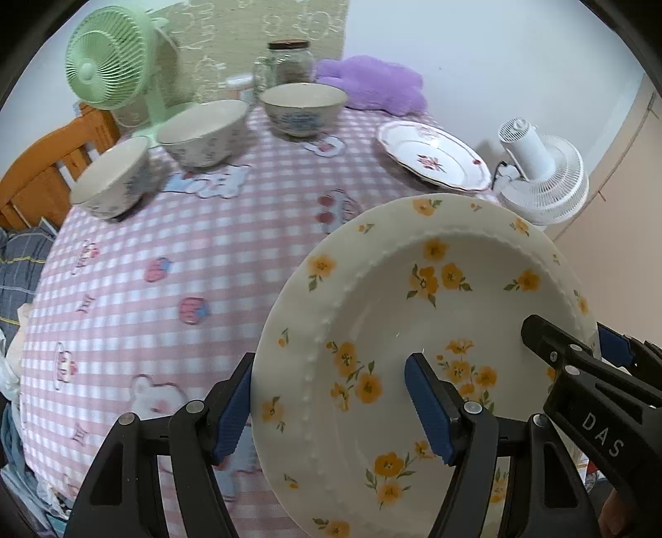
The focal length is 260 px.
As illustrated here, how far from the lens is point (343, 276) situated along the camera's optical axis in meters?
0.105

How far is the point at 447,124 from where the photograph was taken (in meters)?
0.517

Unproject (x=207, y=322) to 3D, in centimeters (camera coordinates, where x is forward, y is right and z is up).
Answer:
(19.0, -10.4, -2.7)

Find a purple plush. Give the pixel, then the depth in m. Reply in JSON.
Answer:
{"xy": [372, 82], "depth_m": 0.350}

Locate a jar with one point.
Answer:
[290, 61]

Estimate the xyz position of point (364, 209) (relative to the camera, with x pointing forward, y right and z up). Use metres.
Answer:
(0.263, 0.033, 0.086)

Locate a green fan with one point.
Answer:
(110, 66)

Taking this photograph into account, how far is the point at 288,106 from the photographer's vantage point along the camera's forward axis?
0.246 metres

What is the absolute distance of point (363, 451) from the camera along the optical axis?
0.101 metres

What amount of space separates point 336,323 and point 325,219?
171 millimetres

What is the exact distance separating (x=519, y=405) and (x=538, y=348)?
39mm

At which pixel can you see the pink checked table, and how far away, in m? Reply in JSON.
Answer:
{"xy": [165, 256], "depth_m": 0.215}

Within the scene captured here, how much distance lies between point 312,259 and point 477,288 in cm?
9.0

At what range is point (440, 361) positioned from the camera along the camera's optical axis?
0.401 ft

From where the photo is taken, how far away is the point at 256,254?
0.736 ft

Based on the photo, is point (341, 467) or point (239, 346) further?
point (239, 346)

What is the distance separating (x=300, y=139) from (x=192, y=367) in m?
0.326

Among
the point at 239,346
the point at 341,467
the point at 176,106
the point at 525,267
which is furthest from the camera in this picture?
the point at 176,106

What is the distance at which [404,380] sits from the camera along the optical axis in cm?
11.7

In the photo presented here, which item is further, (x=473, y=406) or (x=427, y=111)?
(x=427, y=111)

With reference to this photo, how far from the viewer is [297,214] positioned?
251mm
